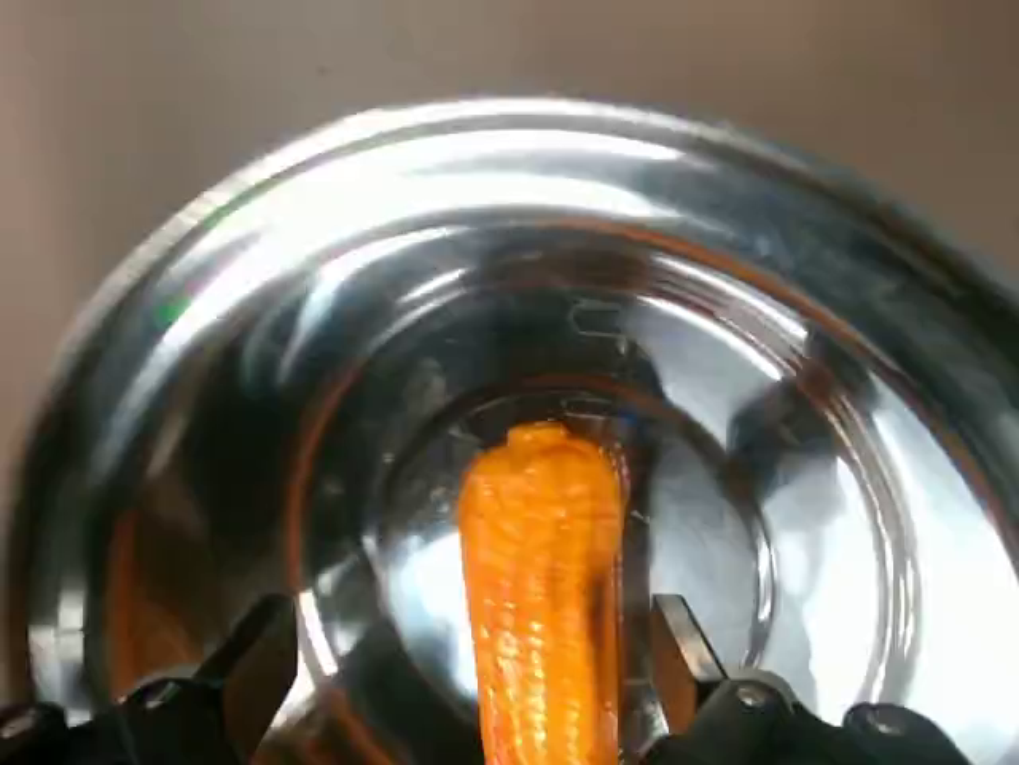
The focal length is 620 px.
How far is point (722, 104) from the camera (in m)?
0.22
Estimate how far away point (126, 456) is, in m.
0.16
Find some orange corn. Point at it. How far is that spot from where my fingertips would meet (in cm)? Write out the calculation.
Where the fingertips would meet: pixel (477, 601), depth ~ 15.6 cm
Orange corn: pixel (538, 498), depth ~ 17.4 cm
Ahead = object depth - fingertip depth = 17.4 - 15.6 = 1.8 cm
Right of the fingertips ~ 1.6 cm
Down from the fingertips ~ -2.3 cm
Straight-line distance = sqrt(ahead**2 + right**2 + down**2) = sqrt(1.8**2 + 1.6**2 + (-2.3)**2) = 3.3 cm
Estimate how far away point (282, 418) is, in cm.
20.4
